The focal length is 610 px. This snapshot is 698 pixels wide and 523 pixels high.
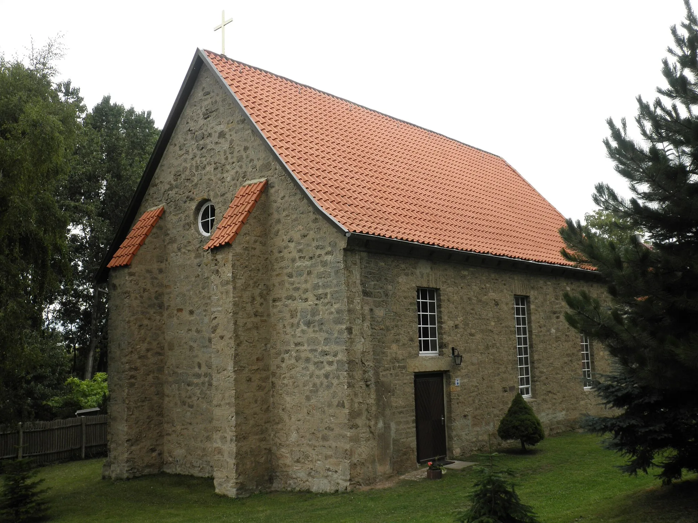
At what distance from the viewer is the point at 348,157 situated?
14.4m

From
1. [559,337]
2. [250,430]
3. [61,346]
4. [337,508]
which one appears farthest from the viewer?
[61,346]

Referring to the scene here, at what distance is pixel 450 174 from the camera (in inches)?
693

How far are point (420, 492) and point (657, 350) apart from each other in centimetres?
522

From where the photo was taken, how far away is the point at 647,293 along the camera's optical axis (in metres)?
7.32

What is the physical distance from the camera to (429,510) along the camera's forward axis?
9328 millimetres

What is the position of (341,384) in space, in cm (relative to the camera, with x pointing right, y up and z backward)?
(-14, -228, -1123)

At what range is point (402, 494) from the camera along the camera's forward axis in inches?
416

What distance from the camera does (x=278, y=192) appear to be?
41.8ft

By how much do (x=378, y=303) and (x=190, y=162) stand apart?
6.29 metres

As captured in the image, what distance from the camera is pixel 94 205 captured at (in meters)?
26.4

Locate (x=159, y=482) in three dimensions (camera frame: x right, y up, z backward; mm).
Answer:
(-4204, -4915, -13531)

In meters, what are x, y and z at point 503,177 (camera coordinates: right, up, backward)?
(5.30, 2.89, -20.86)

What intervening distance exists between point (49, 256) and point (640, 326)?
10968mm

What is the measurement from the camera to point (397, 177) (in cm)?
1511

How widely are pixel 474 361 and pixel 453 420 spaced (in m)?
1.56

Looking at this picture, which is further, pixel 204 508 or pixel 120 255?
pixel 120 255

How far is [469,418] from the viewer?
1381 centimetres

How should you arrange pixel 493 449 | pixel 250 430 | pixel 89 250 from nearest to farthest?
pixel 250 430, pixel 493 449, pixel 89 250

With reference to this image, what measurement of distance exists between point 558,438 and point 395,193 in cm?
782

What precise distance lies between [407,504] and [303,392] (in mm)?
3034

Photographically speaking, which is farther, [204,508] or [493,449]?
[493,449]

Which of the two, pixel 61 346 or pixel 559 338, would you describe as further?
pixel 61 346
